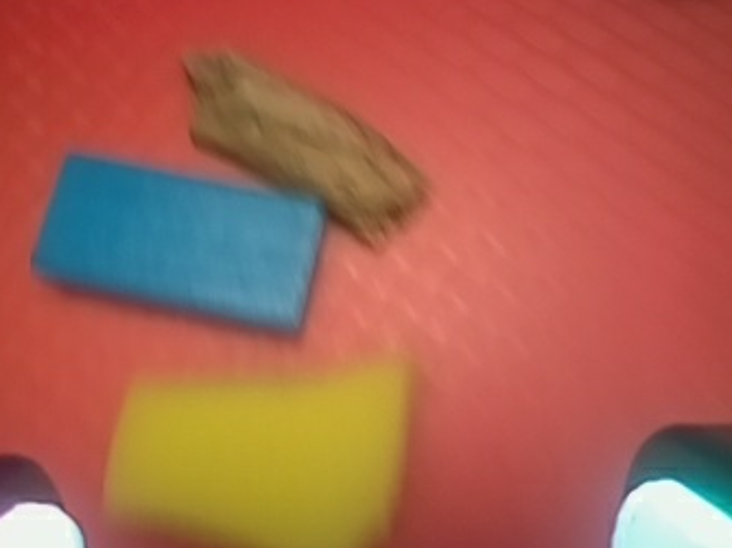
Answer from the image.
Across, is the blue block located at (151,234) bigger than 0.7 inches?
Yep
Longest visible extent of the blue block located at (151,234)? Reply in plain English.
In real life, the blue block located at (151,234) is about 2.4 inches long.
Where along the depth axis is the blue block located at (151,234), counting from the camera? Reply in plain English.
Looking through the camera, the blue block located at (151,234) is about 6.3 inches away.
